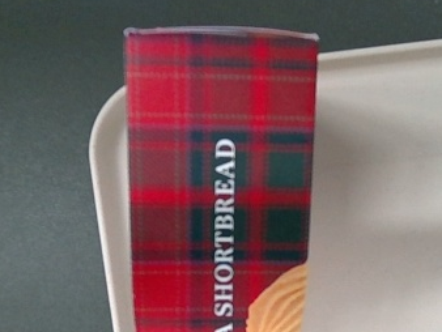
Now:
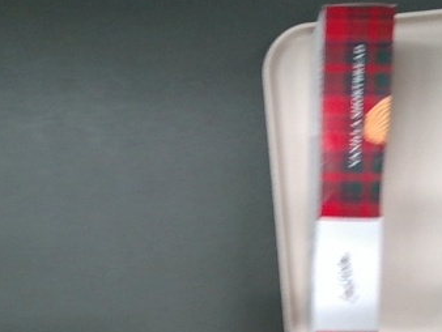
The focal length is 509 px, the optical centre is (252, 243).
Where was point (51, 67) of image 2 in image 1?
out of view
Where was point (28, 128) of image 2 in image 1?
out of view
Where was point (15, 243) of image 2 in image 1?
out of view
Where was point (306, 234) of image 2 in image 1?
out of view
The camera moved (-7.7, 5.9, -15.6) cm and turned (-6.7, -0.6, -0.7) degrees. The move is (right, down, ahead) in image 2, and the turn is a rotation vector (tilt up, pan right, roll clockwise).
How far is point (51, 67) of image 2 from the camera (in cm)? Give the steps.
In image 1: out of view, so can't triangulate
Depth by eye ≈ 39.4 cm
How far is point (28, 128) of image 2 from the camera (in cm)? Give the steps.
In image 1: out of view, so can't triangulate
Depth by eye ≈ 40.4 cm
